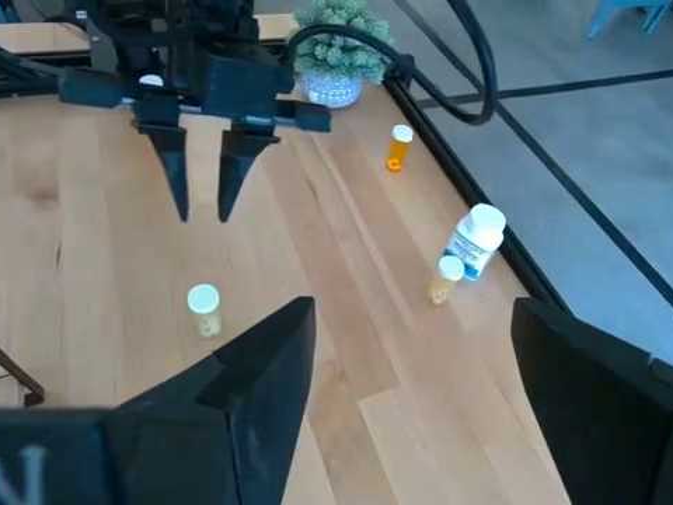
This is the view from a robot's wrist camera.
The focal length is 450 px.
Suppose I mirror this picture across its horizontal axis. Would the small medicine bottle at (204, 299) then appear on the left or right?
Left
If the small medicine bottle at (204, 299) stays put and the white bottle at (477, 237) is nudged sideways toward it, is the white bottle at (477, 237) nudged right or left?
Left
